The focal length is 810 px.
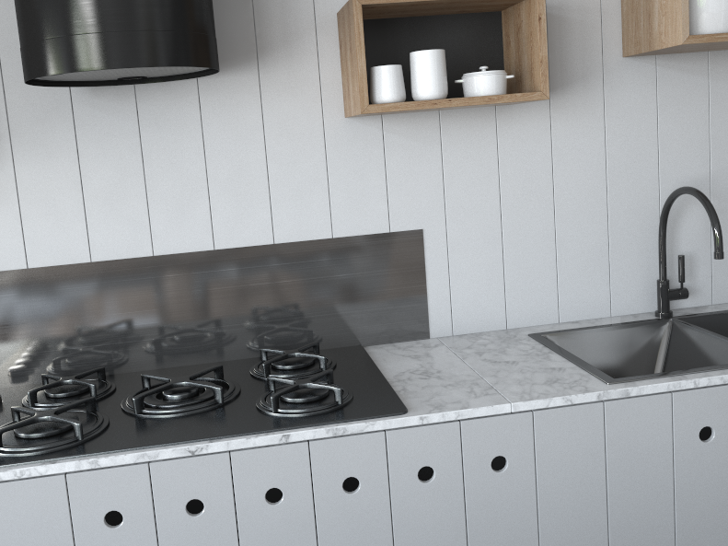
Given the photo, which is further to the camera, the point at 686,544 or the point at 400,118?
the point at 400,118

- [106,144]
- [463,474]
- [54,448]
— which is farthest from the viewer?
[106,144]

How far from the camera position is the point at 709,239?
90.8 inches

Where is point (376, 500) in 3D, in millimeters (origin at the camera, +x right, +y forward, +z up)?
(27, 1636, -453)

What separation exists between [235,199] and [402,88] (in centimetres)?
52

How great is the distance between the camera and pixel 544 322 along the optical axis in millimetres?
2256

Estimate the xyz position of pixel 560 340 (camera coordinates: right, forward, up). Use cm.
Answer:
(51, 215, -18)

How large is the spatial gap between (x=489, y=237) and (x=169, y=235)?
840mm

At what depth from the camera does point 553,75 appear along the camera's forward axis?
2152 mm

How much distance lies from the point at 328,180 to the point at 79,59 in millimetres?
731

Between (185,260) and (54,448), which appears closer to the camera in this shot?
(54,448)

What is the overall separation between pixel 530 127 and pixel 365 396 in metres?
0.89

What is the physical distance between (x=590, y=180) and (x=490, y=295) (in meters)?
0.41

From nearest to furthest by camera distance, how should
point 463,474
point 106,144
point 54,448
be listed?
1. point 54,448
2. point 463,474
3. point 106,144

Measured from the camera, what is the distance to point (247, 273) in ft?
6.85

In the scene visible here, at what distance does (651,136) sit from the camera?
7.31ft

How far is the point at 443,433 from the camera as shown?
164 cm

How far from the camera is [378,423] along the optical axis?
161 centimetres

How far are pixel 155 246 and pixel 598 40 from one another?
1.28 meters

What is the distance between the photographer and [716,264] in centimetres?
232

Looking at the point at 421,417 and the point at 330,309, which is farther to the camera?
the point at 330,309

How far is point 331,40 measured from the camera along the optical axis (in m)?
2.04

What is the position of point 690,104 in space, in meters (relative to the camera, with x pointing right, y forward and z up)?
(0.89, 2.23, 0.46)
